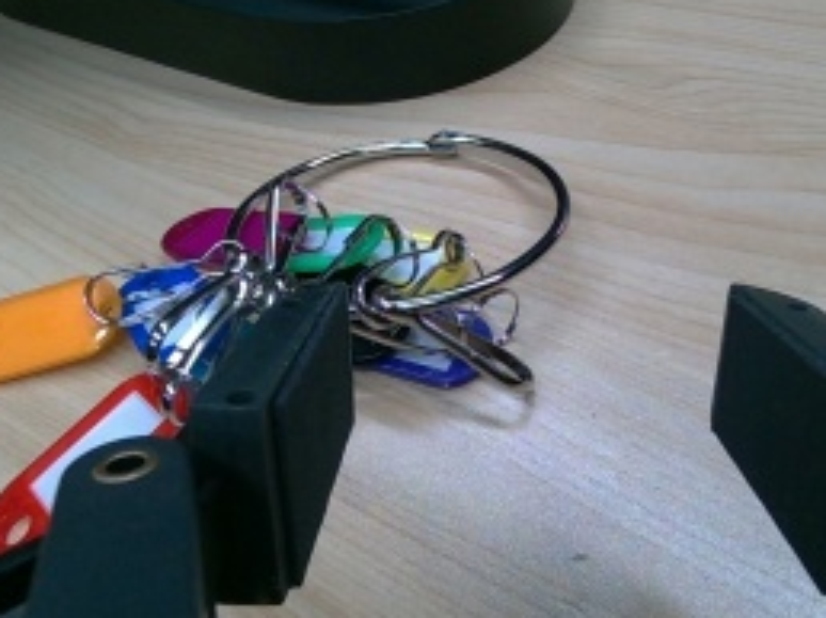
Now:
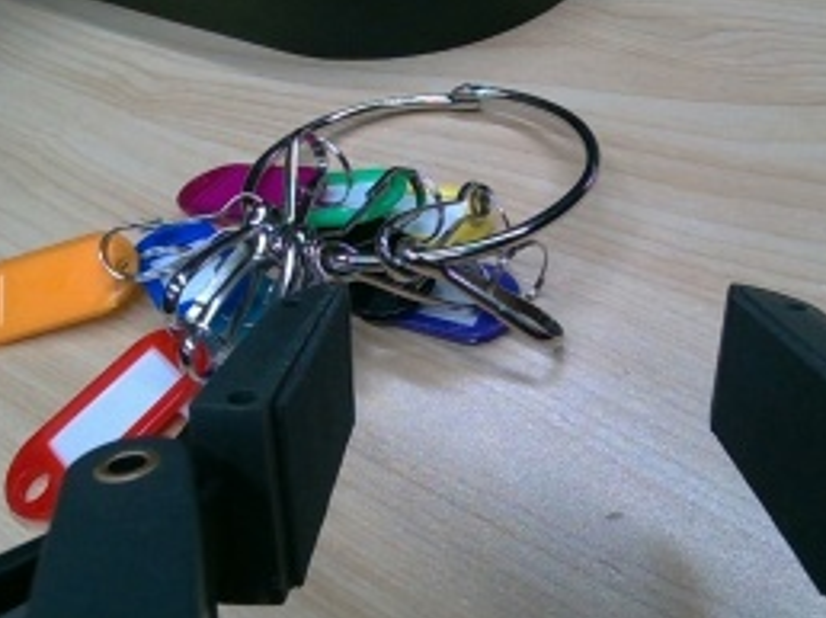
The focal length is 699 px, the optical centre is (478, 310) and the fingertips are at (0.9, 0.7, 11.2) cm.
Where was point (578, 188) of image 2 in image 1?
[551, 234]
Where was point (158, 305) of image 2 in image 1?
[140, 350]
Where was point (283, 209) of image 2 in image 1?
[263, 256]
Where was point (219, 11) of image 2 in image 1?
[206, 54]
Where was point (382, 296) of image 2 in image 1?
[359, 341]
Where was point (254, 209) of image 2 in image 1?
[236, 256]
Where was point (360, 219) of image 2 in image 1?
[338, 265]
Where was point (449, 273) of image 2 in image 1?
[423, 321]
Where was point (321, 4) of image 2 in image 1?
[305, 52]
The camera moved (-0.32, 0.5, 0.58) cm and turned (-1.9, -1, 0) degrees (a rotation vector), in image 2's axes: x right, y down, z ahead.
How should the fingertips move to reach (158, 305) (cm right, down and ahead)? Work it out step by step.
Same point in image 1: (140, 350)
Lens distortion: small
Without the rotation = (140, 350) rotated by (1.9, 1, 0) degrees = (155, 327)
Parallax in y = 327 - 305 = 22 px
Pixels from centre = 327 - 310 = 17 px
Depth = (focal length · move down - pixels from centre · move ahead) / parallax = (699 · 0.5 - 17 · 0.58) / 22 = (349.5 - 9.86) / 22 = 339.64 / 22 = 15.4 cm
Right of the camera = (x - centre x) · depth / focal length = (158 - 478) · 15.4 / 699 = -7.1 cm
Down from the camera = (y - centre y) · depth / focal length = (305 - 310) · 15.4 / 699 = -0.1 cm
From the fingertips = (right, down, depth) - fingertips = (-7.1, -0.1, 15.4) - (0.9, 0.7, 11.2) = (-8.0, -0.8, 4.2) cm
Between the fingers? no
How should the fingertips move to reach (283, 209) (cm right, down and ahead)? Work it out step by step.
Same point in image 1: (263, 256)
Lens distortion: small
Without the rotation = (263, 256) rotated by (1.9, 1, 0) degrees = (276, 233)
Parallax in y = 233 - 209 = 24 px
Pixels from centre = 233 - 310 = -77 px
Depth = (focal length · move down - pixels from centre · move ahead) / parallax = (699 · 0.5 - (-77) · 0.58) / 24 = (349.5 - (-44.66)) / 24 = 394.16 / 24 = 16.4 cm
Right of the camera = (x - centre x) · depth / focal length = (283 - 478) · 16.4 / 699 = -4.6 cm
Down from the camera = (y - centre y) · depth / focal length = (209 - 310) · 16.4 / 699 = -2.4 cm
From the fingertips = (right, down, depth) - fingertips = (-4.6, -2.4, 16.4) - (0.9, 0.7, 11.2) = (-5.5, -3.1, 5.2) cm
Between the fingers? no
